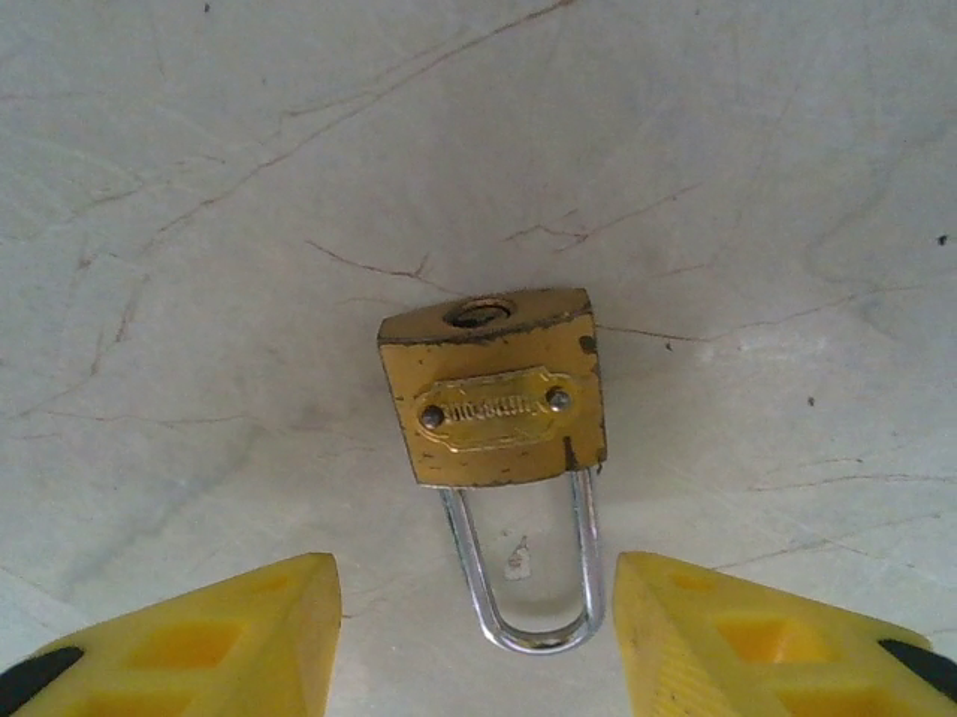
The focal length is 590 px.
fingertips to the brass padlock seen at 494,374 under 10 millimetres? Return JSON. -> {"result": false}
